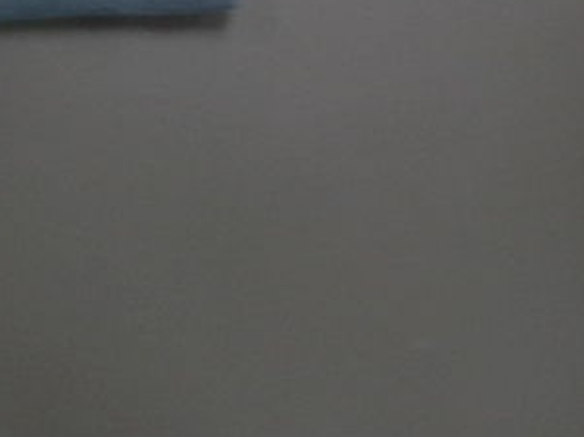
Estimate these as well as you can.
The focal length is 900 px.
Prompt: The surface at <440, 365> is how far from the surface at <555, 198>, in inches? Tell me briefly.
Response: Straight line: 4.0 inches.

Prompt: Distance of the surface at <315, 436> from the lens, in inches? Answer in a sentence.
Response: The camera is 16.7 inches from the surface at <315, 436>.

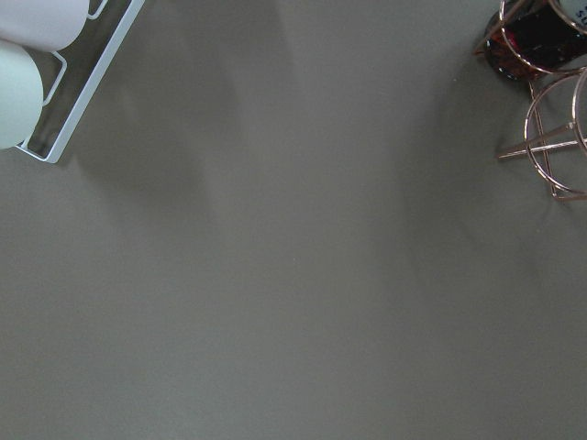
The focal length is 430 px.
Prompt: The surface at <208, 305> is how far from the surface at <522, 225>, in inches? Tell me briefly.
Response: Straight line: 10.7 inches.

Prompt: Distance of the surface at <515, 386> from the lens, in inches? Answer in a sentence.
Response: The camera is 13.9 inches from the surface at <515, 386>.

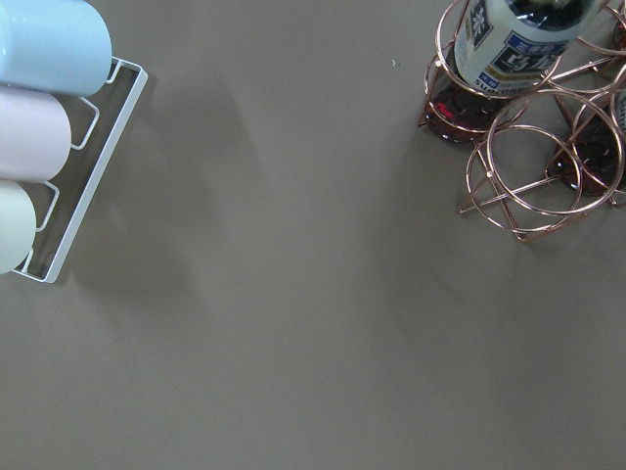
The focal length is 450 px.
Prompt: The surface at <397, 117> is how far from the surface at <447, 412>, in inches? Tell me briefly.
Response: Straight line: 10.4 inches.

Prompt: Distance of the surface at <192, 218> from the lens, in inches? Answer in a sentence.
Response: The camera is 16.8 inches from the surface at <192, 218>.

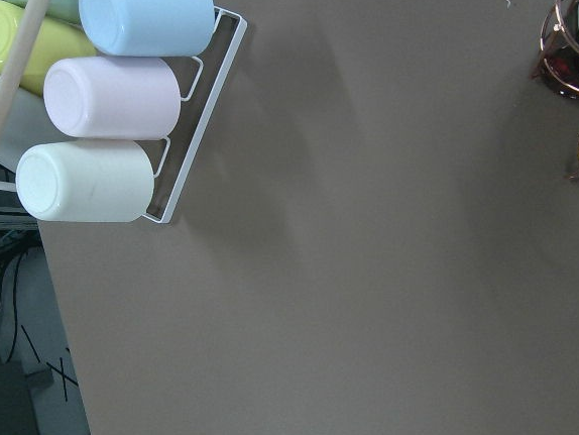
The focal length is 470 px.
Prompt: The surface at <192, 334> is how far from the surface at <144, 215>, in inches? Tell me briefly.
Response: Straight line: 5.2 inches.

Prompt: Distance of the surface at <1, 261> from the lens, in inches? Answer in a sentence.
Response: The camera is 59.6 inches from the surface at <1, 261>.

